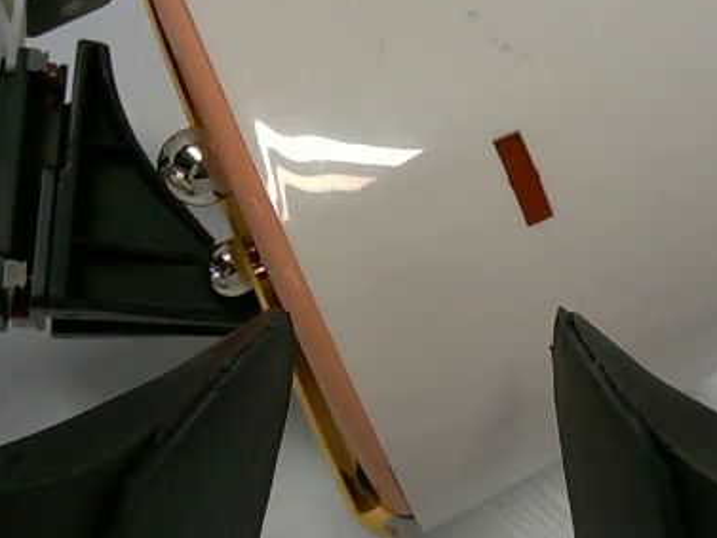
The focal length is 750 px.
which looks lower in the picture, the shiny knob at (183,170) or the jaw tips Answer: the jaw tips
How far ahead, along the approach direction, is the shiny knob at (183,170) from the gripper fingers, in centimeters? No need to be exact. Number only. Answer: 7
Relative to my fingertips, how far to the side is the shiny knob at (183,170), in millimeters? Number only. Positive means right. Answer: -70
